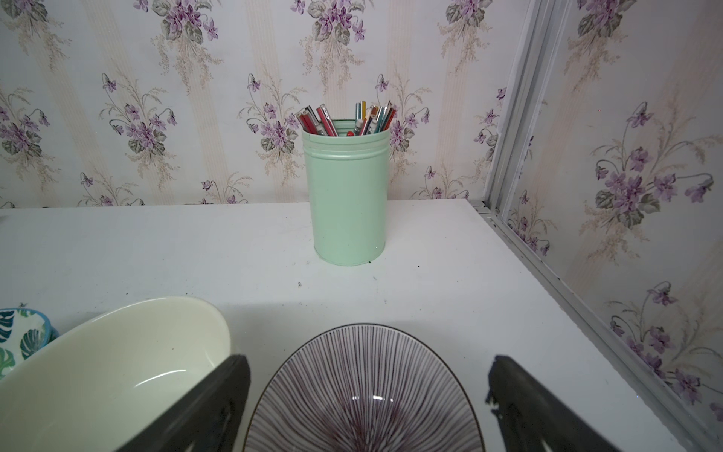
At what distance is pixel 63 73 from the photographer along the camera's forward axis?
1.338 ft

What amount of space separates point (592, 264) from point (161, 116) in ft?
2.323

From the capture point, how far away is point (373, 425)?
163mm

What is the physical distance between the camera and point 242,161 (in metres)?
0.481

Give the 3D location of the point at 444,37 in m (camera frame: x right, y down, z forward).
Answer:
(0.131, -0.283, 0.412)

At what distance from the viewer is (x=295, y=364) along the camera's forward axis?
153 millimetres

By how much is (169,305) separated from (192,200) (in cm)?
41.0

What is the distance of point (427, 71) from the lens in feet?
1.422

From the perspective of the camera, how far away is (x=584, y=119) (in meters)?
0.353

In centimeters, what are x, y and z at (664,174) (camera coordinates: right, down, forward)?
(31.6, -4.8, 26.5)

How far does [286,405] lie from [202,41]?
19.35 inches

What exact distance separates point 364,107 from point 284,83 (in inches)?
7.46

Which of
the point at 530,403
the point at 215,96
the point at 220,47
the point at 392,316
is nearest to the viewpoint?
the point at 530,403

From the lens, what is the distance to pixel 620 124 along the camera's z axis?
1.005ft

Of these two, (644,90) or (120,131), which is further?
(120,131)

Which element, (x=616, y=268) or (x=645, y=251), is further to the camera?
(x=616, y=268)

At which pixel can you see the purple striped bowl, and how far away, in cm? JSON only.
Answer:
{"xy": [364, 391], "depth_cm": 17.2}

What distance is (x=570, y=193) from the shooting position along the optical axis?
378 millimetres
